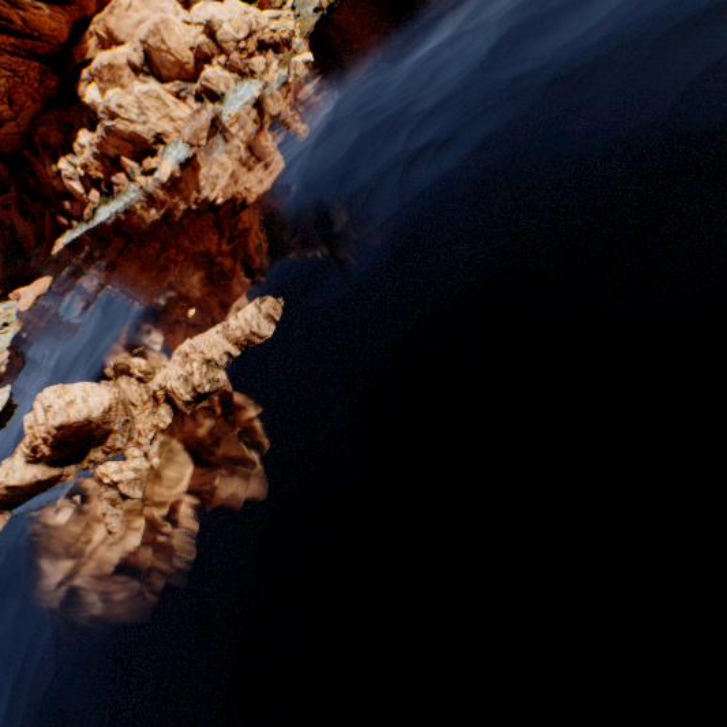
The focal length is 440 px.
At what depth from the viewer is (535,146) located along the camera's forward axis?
13177 millimetres

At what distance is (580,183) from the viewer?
11.3 meters

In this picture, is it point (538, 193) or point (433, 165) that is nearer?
point (538, 193)

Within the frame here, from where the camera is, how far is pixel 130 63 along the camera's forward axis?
42585 mm

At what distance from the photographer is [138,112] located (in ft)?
143

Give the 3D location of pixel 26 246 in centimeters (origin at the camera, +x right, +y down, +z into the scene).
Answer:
(-5388, -1857, 7018)

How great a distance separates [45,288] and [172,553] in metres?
44.0

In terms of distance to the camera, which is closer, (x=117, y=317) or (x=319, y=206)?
(x=319, y=206)

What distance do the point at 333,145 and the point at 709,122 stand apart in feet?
52.6

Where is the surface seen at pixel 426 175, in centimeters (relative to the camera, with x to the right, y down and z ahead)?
(216, -650, 1565)

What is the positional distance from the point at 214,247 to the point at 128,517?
14.8m

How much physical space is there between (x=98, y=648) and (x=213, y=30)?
47799 millimetres

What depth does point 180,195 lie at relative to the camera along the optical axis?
34258mm

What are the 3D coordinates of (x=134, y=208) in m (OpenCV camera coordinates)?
(-21.68, -14.57, 41.86)

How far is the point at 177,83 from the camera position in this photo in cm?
4321

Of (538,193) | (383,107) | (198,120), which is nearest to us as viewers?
(538,193)

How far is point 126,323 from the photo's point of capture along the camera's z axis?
24.7 m

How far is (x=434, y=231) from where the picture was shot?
13.5 metres

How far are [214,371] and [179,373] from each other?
175 cm

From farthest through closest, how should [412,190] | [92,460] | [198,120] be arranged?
[198,120] → [92,460] → [412,190]

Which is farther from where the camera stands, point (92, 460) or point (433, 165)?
point (92, 460)

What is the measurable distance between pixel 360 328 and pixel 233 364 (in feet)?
18.0

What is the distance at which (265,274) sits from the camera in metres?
18.3
